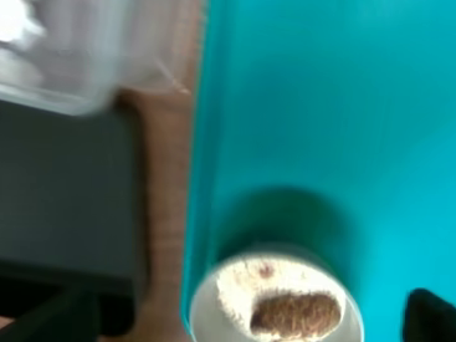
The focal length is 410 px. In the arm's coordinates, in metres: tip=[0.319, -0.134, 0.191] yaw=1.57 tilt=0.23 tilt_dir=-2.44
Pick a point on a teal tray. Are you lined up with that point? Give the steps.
Teal tray: at (420, 143)
Going straight down, the gripper lands at: (292, 133)
Gap right in the picture ≈ 0.085 m
Gap up in the picture ≈ -0.003 m
Picture right, in the arm's axes = (cos(yaw), sin(yaw)) = (cos(1.57), sin(1.57)) = (0.001, 1.000)
Picture up, in the arm's axes = (-sin(yaw), cos(yaw)) = (-1.000, 0.001)
Move = gap right × picture right + gap up × picture up = 0.085 × (0.001, 1.000) + (-0.003) × (-1.000, 0.001) = (0.003, 0.085) m
Target = tip + move = (0.319, -0.134) + (0.003, 0.085) = (0.322, -0.049) m
Length of the move = √(0.003² + 0.085²) = 0.085 m
Lined up (within 0.02 m)? 0.085 ≥ 0.02, so no
